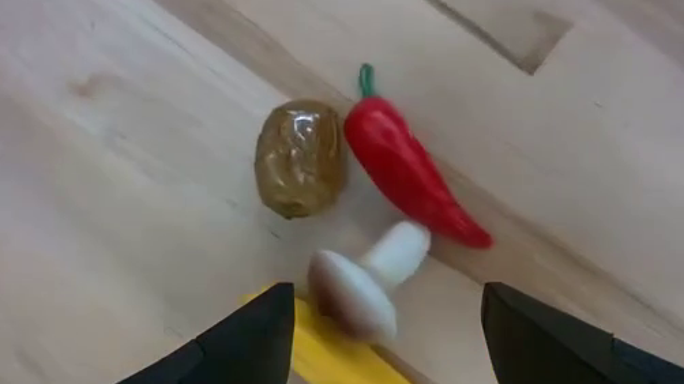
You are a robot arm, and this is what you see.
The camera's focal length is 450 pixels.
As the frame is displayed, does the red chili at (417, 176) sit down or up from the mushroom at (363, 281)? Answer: Up
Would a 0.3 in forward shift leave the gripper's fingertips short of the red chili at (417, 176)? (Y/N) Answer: Y
